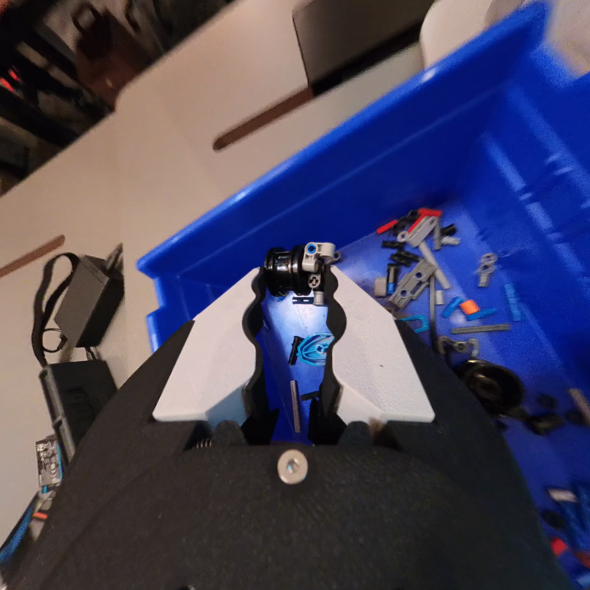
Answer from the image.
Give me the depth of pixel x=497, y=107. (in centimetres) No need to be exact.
12
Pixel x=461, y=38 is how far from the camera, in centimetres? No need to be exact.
19
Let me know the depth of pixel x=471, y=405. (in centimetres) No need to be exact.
6
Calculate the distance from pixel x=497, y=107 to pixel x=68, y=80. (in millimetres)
2630
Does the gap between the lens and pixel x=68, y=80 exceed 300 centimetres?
no
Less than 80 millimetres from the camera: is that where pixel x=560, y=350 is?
no
